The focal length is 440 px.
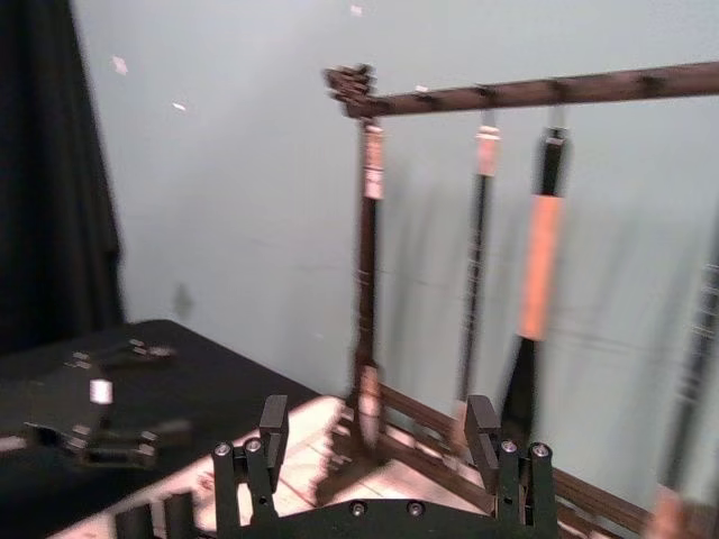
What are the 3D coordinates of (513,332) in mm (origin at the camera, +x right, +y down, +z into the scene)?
(149, 60, 427)

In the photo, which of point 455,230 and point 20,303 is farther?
point 20,303

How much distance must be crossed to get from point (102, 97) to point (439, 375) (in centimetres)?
87.0

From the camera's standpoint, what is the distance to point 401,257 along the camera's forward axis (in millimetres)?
495

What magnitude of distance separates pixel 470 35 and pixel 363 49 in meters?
0.125

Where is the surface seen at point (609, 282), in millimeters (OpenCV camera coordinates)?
(198, 9, 349)

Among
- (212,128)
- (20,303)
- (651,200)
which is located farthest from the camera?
(20,303)

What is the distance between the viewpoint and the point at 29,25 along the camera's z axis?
760 mm

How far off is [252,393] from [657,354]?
43.6 centimetres

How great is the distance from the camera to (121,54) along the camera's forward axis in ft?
2.646

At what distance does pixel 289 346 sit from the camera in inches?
25.43

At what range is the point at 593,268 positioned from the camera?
0.356 meters

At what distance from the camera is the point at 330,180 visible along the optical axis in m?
0.540

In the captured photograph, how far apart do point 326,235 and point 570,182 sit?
29.4 centimetres

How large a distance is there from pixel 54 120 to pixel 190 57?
32.1cm

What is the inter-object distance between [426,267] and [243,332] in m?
0.370

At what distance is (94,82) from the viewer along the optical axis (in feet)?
2.950

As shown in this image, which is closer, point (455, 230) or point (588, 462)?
point (588, 462)

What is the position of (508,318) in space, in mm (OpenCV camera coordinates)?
(144, 46, 428)

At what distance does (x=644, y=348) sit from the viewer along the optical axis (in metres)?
0.339

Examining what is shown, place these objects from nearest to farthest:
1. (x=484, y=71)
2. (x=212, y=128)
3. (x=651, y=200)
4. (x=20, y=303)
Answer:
(x=651, y=200), (x=484, y=71), (x=212, y=128), (x=20, y=303)

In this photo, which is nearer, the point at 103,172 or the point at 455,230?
the point at 455,230

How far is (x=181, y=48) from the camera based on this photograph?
683 mm
